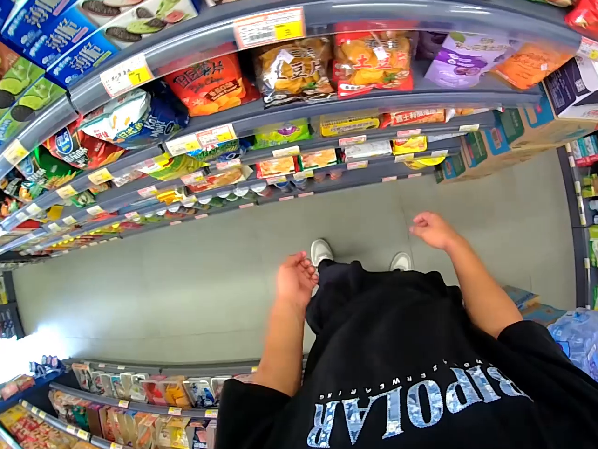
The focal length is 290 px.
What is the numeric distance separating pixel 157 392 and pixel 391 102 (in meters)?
1.722

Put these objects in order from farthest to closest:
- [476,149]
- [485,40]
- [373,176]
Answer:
[373,176], [476,149], [485,40]

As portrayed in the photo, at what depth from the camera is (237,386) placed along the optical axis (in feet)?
1.311

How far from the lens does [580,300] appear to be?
3.918 ft

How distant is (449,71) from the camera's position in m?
0.423

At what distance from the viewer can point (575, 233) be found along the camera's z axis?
1.210m

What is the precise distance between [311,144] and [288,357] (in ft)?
1.770

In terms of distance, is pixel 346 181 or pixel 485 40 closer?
pixel 485 40

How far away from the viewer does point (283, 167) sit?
969 millimetres

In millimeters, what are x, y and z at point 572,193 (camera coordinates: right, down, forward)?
(1741, -200, 1199)

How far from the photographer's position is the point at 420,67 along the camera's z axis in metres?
0.489

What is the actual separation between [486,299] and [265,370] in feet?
1.328

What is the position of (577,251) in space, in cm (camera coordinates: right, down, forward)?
(182.6, 19.2, 120.9)

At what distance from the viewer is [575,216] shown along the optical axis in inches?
47.39

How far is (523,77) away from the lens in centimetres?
40.1

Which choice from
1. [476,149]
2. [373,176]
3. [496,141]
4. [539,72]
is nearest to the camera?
[539,72]

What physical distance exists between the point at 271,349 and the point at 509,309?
428 mm

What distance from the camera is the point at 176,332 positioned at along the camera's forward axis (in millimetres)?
1573

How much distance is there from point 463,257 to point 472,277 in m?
0.051

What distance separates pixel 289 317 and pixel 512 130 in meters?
0.804

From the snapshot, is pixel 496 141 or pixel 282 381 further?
pixel 496 141

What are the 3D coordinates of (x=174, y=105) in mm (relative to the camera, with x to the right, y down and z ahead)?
(-248, -224, 483)

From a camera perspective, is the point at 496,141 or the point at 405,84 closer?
the point at 405,84
